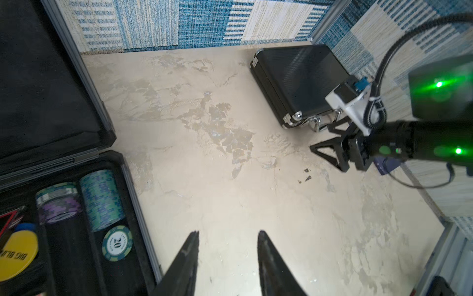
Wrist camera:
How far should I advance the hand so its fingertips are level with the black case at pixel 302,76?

402 mm

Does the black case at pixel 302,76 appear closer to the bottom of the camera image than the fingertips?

no

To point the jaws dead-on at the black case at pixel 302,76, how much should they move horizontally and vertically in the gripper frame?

right by 194 mm, up by 39 mm

